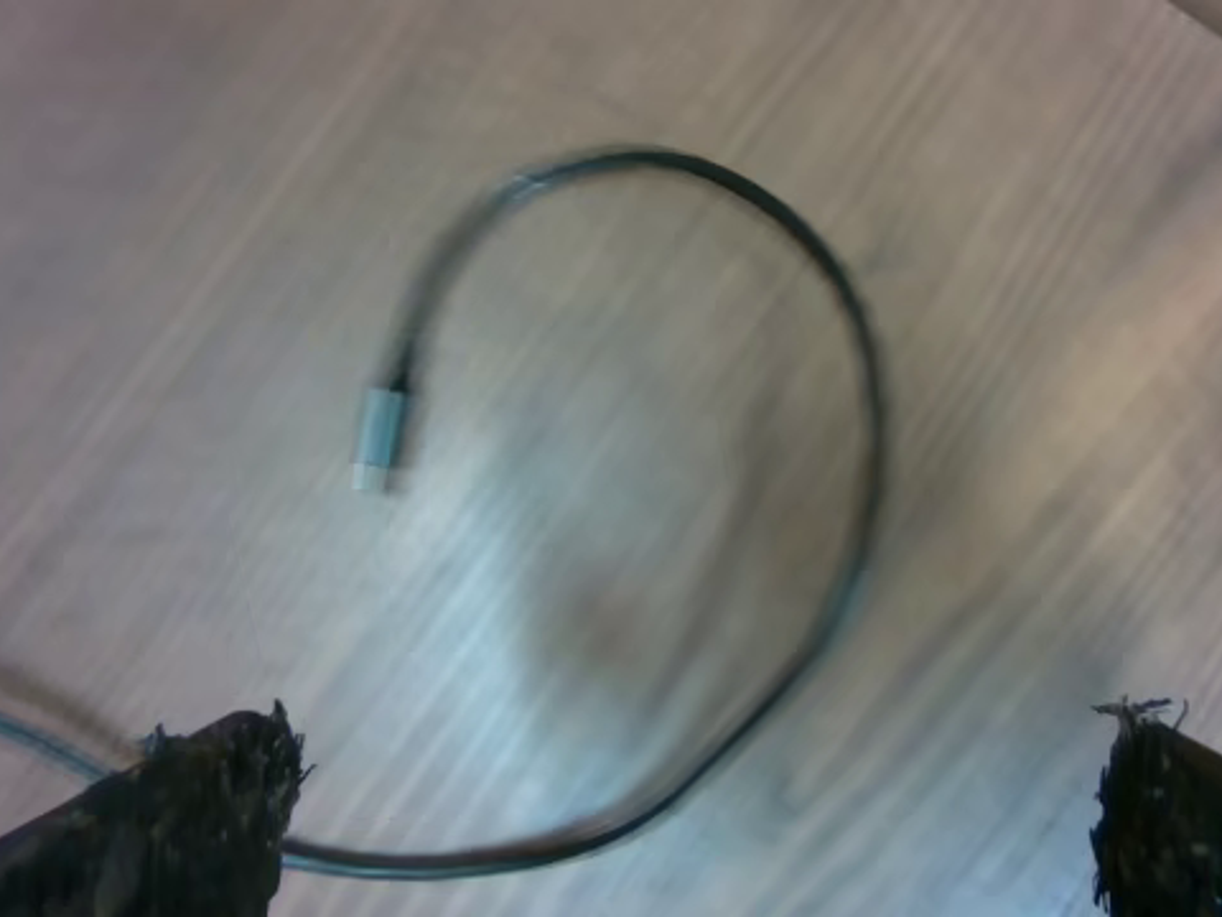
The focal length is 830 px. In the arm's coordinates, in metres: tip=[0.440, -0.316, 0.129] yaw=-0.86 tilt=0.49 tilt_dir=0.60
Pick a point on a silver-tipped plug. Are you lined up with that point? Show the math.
Silver-tipped plug: at (385, 398)
Going straight down, the gripper lands at: (681, 607)
Gap right in the image ≈ -0.082 m
Gap up in the image ≈ 0.056 m
Image right, in the arm's axes = (cos(yaw), sin(yaw)) = (cos(-0.86), sin(-0.86)) = (0.652, -0.758)
Image up, in the arm's axes = (-sin(yaw), cos(yaw)) = (0.758, 0.652)
Move = gap right × image right + gap up × image up = -0.082 × (0.652, -0.758) + 0.056 × (0.758, 0.652) = (-0.011, 0.099) m
New position = tip + move = (0.440, -0.316) + (-0.011, 0.099) = (0.429, -0.217) m
Distance to move = √((-0.011)² + 0.099²) = 0.100 m
Lined up (within 0.02 m)? 0.100 ≥ 0.02, so no
